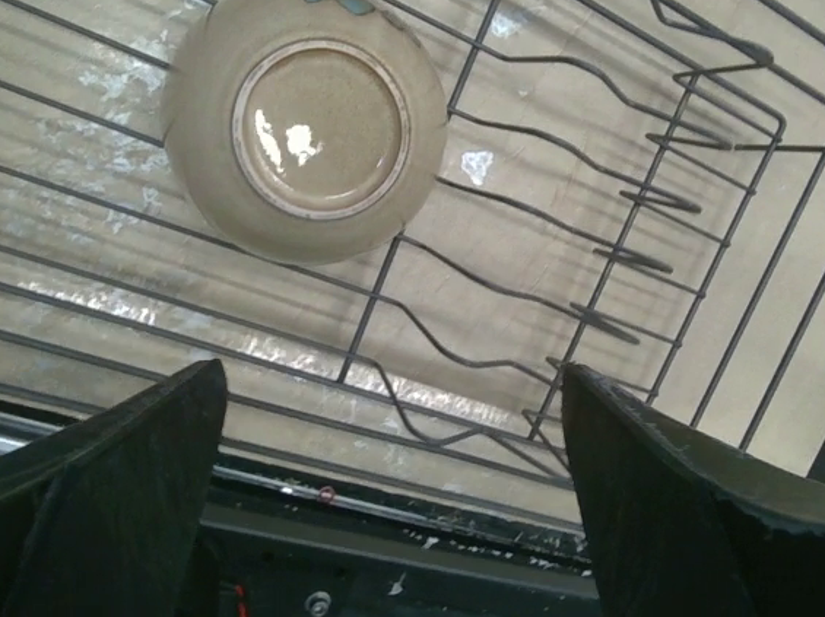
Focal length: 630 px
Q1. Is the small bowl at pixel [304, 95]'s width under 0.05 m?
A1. no

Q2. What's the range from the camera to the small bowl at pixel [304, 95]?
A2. 20.4 cm

